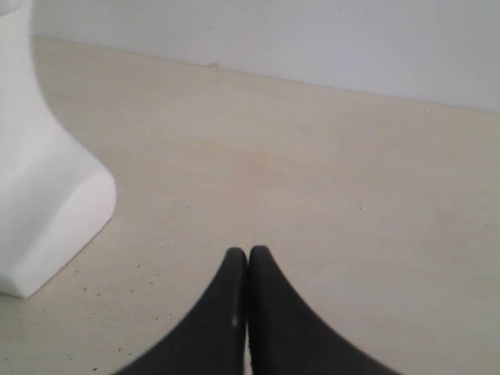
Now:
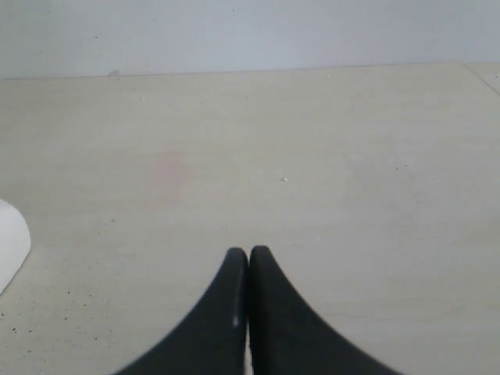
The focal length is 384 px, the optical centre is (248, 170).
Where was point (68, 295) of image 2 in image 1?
[137, 269]
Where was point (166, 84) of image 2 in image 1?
[259, 86]
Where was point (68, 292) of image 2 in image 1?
[138, 266]
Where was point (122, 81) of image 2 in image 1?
[218, 74]
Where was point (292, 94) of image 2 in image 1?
[385, 122]
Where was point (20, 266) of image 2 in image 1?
[100, 230]
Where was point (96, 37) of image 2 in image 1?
[205, 28]
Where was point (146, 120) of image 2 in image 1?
[234, 117]
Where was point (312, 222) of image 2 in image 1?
[386, 261]
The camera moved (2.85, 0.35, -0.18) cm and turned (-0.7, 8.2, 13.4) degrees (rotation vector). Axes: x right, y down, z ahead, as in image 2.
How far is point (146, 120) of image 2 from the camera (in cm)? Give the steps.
In image 1: (234, 117)
Lens distortion: small
Corrected for the turn = (234, 117) rotated by (0.7, -8.2, -13.4) degrees = (166, 123)
Disparity in x = 166 - 146 = 20 px
Pixels from centre = 166 - 248 = -82 px
Depth = (focal length · move right - pixels from centre · move ahead) / disparity = (384 · 2.85 - (-82) · (-0.18)) / 20 = (1094.4 - 14.76) / 20 = 1079.64 / 20 = 54.0 cm
